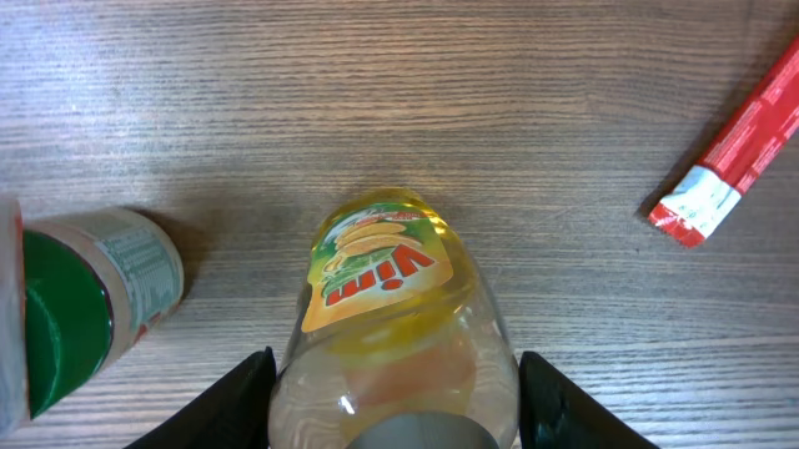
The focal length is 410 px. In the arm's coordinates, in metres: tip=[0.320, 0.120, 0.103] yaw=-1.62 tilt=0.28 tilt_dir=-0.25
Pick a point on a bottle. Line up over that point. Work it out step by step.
Bottle: pixel (104, 267)
Going straight down, the gripper lands at: (394, 372)
Offset right in the image ≈ -0.105 m
Offset up in the image ≈ 0.010 m
Image right, in the arm's axes = (cos(yaw), sin(yaw)) = (cos(-1.62), sin(-1.62)) = (-0.049, -0.999)
Image up, in the arm's axes = (-sin(yaw), cos(yaw)) = (0.999, -0.049)
Move = offset right × image right + offset up × image up = -0.105 × (-0.049, -0.999) + 0.010 × (0.999, -0.049) = (0.015, 0.104) m
Goal = tip + move = (0.320, 0.120) + (0.015, 0.104) = (0.335, 0.224) m
Distance to move = √(0.015² + 0.104²) = 0.105 m
Lined up to begin with (within 0.02 m)? 0.105 ≥ 0.02, so no
